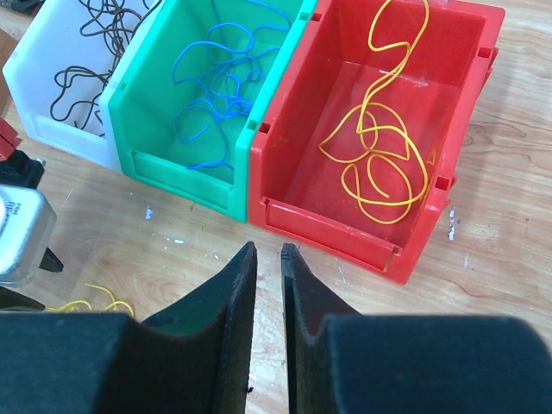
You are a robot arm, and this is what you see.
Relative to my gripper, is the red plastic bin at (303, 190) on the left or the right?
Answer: Hmm, right.
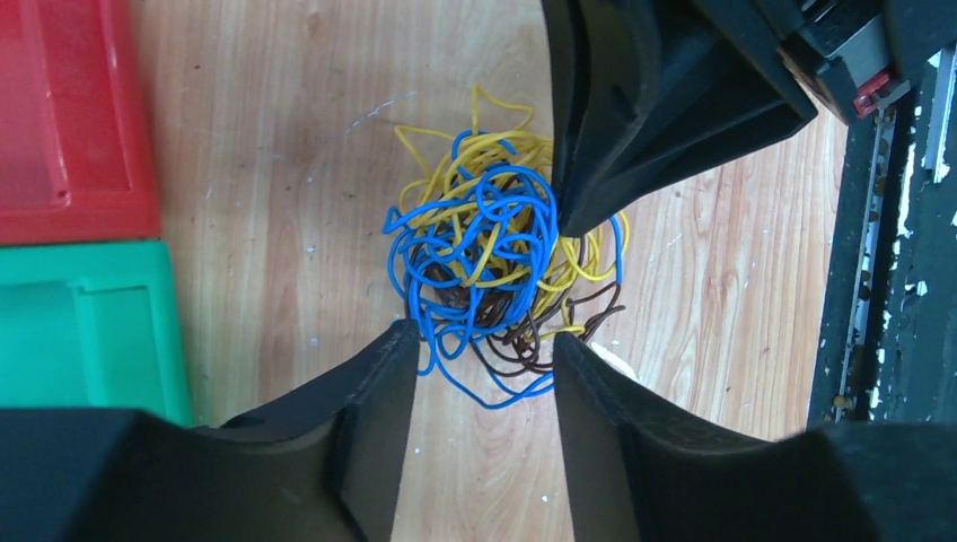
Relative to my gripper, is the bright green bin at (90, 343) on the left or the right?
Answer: Hmm, left.
